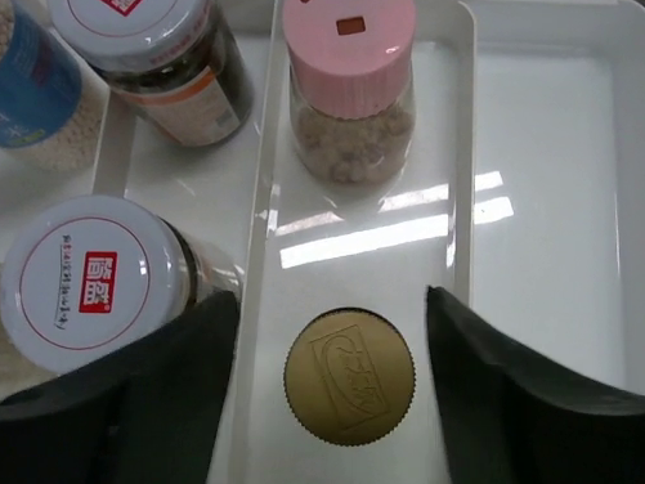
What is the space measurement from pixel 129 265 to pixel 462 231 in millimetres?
159

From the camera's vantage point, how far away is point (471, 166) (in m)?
0.24

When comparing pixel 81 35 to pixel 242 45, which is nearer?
pixel 81 35

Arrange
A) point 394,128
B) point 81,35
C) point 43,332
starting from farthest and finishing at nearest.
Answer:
point 394,128
point 81,35
point 43,332

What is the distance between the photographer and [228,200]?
275 millimetres

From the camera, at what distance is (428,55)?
11.13 inches

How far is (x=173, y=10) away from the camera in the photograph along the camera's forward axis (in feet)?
0.62

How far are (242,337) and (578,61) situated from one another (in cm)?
23.9

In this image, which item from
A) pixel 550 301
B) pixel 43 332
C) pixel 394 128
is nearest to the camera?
pixel 43 332

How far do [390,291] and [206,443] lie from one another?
15.7 centimetres

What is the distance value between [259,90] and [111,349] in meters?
0.17

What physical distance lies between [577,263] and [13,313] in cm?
24.9

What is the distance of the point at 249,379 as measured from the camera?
25.3 cm

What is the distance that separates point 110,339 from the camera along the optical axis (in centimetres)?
16.8

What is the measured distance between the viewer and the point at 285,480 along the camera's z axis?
9.66 inches

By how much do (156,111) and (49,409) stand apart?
0.19 m

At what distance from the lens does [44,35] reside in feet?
0.72

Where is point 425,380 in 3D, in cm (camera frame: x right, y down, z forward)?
(5.1, 6.9, 25.1)

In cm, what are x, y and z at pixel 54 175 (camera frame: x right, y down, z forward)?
(-14.6, -3.6, 28.3)

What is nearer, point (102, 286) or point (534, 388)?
point (534, 388)

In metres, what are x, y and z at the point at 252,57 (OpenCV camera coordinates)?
(-0.039, -0.105, 0.290)

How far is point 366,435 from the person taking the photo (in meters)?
0.11

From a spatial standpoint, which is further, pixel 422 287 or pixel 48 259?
pixel 422 287
